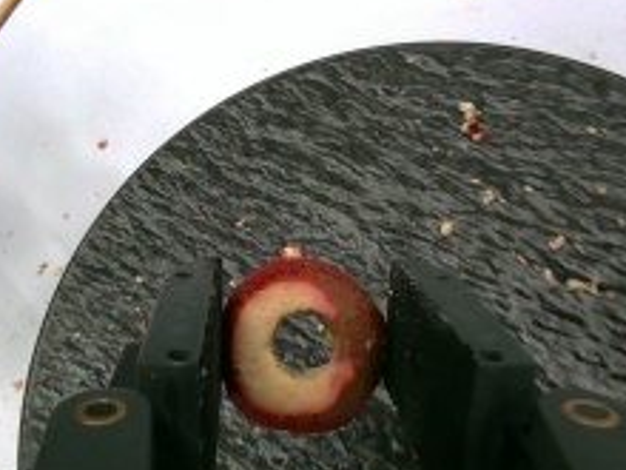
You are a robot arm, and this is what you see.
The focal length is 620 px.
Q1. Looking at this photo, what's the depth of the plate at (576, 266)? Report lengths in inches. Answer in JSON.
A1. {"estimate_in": 6.5}

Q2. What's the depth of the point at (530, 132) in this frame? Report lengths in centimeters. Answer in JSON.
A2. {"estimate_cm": 17.6}

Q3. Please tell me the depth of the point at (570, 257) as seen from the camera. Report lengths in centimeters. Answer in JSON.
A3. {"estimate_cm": 16.5}

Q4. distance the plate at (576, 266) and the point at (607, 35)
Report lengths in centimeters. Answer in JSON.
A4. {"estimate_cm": 8.1}

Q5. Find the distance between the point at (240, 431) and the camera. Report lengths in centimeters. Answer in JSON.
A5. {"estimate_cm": 17.3}

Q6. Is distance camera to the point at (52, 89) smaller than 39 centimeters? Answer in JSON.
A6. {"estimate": true}

